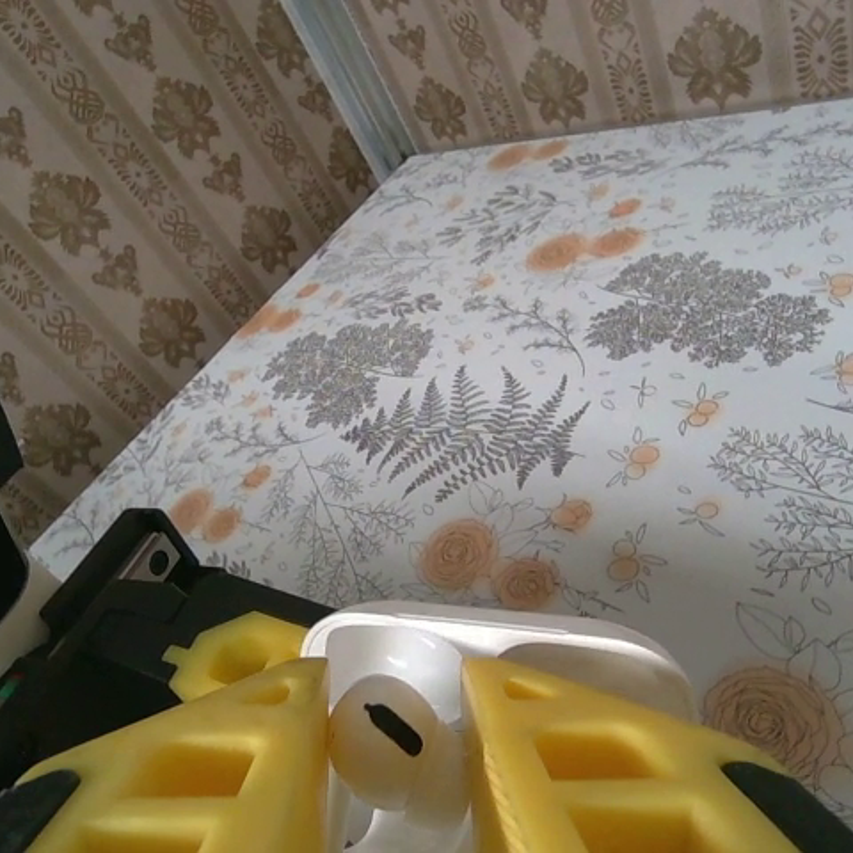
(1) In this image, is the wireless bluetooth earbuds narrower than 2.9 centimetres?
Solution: yes
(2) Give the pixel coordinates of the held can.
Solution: I can't see the held can here.
